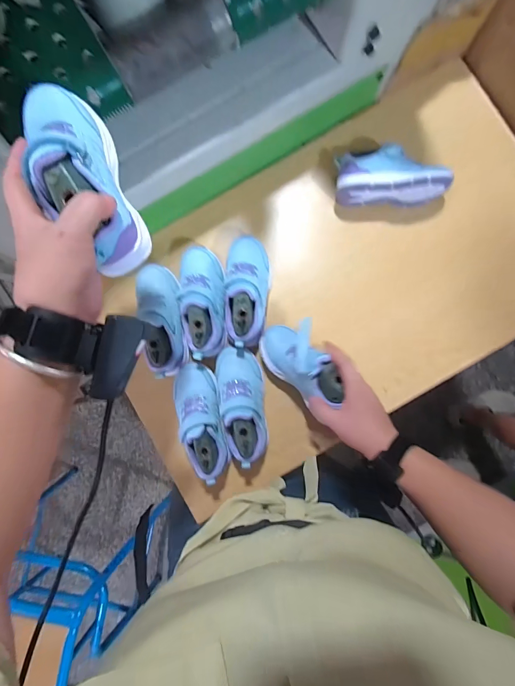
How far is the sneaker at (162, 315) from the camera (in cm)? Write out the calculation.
Edge pixels: (151, 263), (168, 376)
True size parallel to the image plane ≈ 18.2 cm
Size in the image = √((168 - 151)² + (376 - 263)²) = 114 px
Focal length ≈ 350 px
Distance from the camera = focal length · true size / size in the image = 350 · 18.2 / 114 = 55.9 cm
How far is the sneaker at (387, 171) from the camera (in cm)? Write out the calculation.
Edge pixels: (336, 175), (453, 175)
True size parallel to the image plane ≈ 19.0 cm
Size in the image = 453 - 336 = 117 px
Distance from the camera = focal length · true size / size in the image = 350 · 19.0 / 117 = 56.8 cm
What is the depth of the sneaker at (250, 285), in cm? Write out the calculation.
Edge pixels: (248, 235), (248, 348)
True size parallel to the image plane ≈ 18.2 cm
Size in the image = 348 - 235 = 113 px
Distance from the camera = focal length · true size / size in the image = 350 · 18.2 / 113 = 56.4 cm
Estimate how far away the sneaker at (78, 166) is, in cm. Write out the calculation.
Edge pixels: (38, 84), (115, 277)
True size parallel to the image plane ≈ 18.3 cm
Size in the image = √((115 - 38)² + (277 - 84)²) = 208 px
Distance from the camera = focal length · true size / size in the image = 350 · 18.3 / 208 = 30.8 cm
